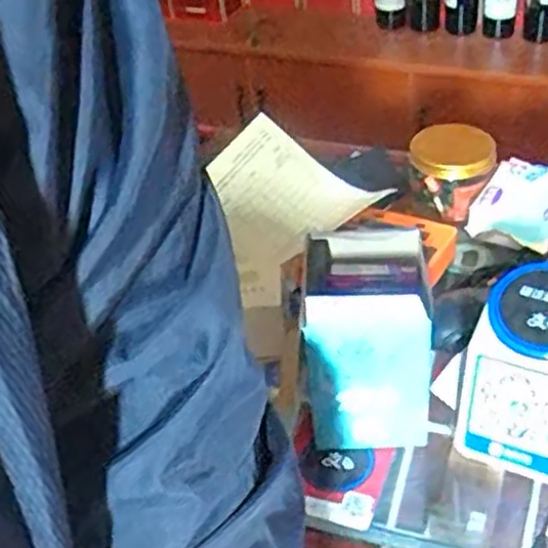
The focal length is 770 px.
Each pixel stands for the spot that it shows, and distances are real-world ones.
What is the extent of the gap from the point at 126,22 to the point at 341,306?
25.1 centimetres

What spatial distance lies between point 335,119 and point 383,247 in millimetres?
1321

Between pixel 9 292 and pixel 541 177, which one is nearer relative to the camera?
pixel 9 292

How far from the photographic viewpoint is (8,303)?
22.7 centimetres

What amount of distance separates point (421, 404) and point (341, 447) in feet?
0.24

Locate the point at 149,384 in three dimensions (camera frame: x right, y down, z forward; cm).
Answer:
(-4.8, 4.4, 30.8)

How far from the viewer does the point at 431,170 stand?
74.6 centimetres

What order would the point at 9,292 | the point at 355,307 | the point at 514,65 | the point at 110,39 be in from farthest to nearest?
the point at 514,65
the point at 355,307
the point at 110,39
the point at 9,292

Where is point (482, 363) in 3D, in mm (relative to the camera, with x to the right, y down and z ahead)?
(136, 58, 489)

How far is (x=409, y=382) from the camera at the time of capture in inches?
20.14

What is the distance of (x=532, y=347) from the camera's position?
47.6 centimetres

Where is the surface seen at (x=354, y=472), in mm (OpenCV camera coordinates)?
(58, 143, 547)

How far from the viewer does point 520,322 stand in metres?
0.49

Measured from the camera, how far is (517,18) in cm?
164.0

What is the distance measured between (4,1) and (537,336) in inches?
14.26

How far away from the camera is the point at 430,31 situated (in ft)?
5.67

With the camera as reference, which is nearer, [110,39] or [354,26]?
[110,39]

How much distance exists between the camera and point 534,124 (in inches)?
64.91

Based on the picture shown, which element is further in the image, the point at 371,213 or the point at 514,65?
the point at 514,65

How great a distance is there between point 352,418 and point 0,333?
0.36m

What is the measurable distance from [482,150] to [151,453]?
544 mm

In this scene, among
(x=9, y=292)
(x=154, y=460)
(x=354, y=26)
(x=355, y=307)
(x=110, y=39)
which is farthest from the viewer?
(x=354, y=26)

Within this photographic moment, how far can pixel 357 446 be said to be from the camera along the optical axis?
55.7 cm
